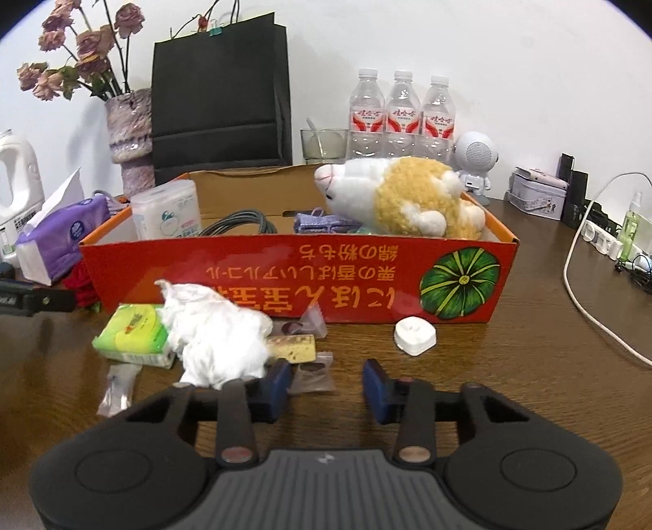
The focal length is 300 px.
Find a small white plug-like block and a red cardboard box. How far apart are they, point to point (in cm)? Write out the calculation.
Small white plug-like block: pixel (415, 335), depth ≈ 19.3 cm
Red cardboard box: pixel (361, 278), depth ≈ 19.0 cm
Gap across the image ≈ 5.2 cm
Depth gap = 19.3 − 19.0 = 0.3 cm
Straight-line distance = √(gap across the image² + depth gap²) = √(5.2² + 0.3²) = 5.2 cm
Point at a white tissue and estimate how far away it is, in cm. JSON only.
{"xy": [218, 339], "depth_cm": 16.2}
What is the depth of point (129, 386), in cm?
15.5
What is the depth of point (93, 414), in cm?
13.9
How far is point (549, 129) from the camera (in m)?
0.430
